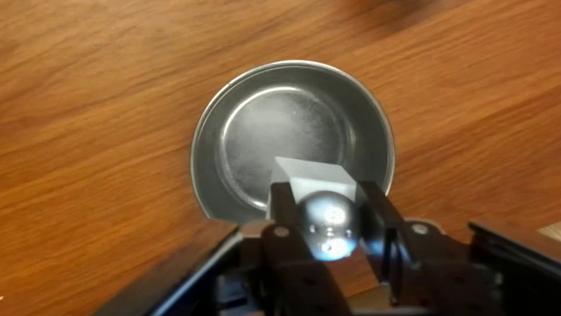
Q1. What is the true 3D distance from the spot at (24,222) to the spot at (354,9)? I need it in centimetres.
A1. They're about 27.5 cm apart.

Q2. Depth reading at the spot at (354,9)? I need it in centimetres.
A2. Somewhere near 29.9 cm.

Q3. what depth is the spot at (400,131) at
I need it in centimetres.
A3. That's 32.0 cm.

